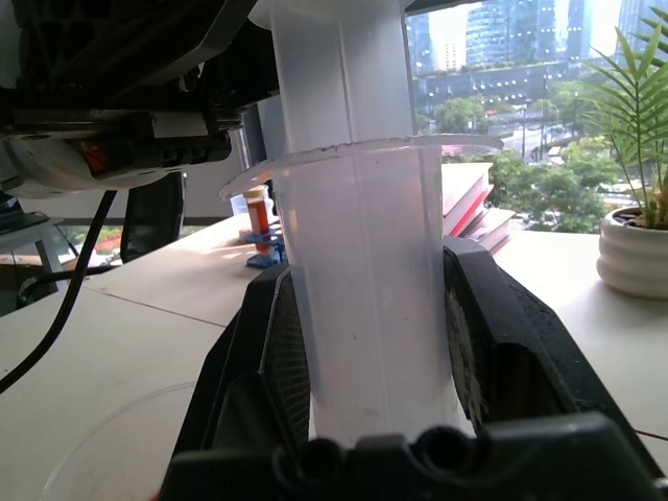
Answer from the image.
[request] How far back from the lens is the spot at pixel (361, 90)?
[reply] 7.8 centimetres
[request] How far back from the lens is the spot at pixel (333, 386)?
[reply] 9.0 centimetres
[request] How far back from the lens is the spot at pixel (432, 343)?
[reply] 8.7 centimetres
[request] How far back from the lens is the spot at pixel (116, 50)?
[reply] 8.8 centimetres
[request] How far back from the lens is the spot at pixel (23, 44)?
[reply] 10.7 centimetres
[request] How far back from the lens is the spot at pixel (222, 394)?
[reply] 6.2 centimetres
